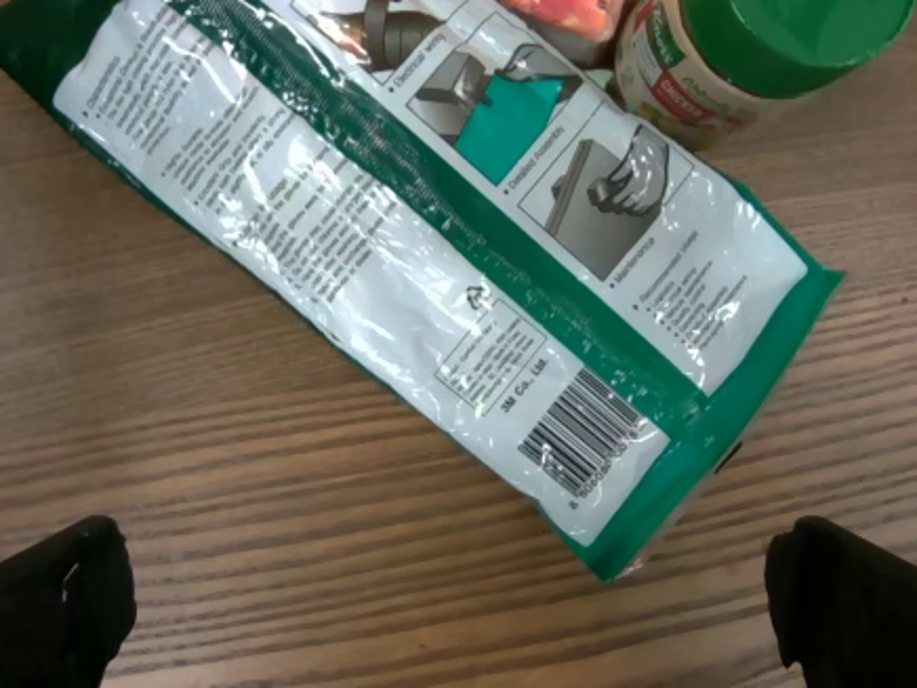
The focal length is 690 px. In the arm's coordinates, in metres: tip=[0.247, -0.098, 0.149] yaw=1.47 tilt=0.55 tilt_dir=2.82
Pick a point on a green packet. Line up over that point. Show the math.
Green packet: at (558, 285)
Spot straight below the gripper: (398, 433)
Error right in the image ≈ 0.049 m
Error up in the image ≈ 0.052 m
Image right, in the arm's axes = (cos(yaw), sin(yaw)) = (cos(1.47), sin(1.47)) = (0.101, 0.995)
Image up, in the arm's axes = (-sin(yaw), cos(yaw)) = (-0.995, 0.101)
Move = error right * image right + error up * image up = 0.049 * (0.101, 0.995) + 0.052 * (-0.995, 0.101) = (-0.047, 0.054) m
Target = tip + move = (0.247, -0.098) + (-0.047, 0.054) = (0.200, -0.044) m
Distance to move = sqrt((-0.047)^2 + 0.054^2) = 0.072 m
Lined up to begin with (within 0.02 m)? 0.072 >= 0.02, so no
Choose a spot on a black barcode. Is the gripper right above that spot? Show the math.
Black barcode: at (581, 434)
Spot straight below the gripper: (398, 433)
Error right in the image ≈ 0.060 m
Error up in the image ≈ 0.003 m
Image right, in the arm's axes = (cos(yaw), sin(yaw)) = (cos(1.47), sin(1.47)) = (0.101, 0.995)
Image up, in the arm's axes = (-sin(yaw), cos(yaw)) = (-0.995, 0.101)
Move = error right * image right + error up * image up = 0.060 * (0.101, 0.995) + 0.003 * (-0.995, 0.101) = (0.003, 0.060) m
Target = tip + move = (0.247, -0.098) + (0.003, 0.060) = (0.250, -0.038) m
Distance to move = sqrt(0.003^2 + 0.060^2) = 0.060 m
Lined up (within 0.02 m)? 0.060 >= 0.02, so no
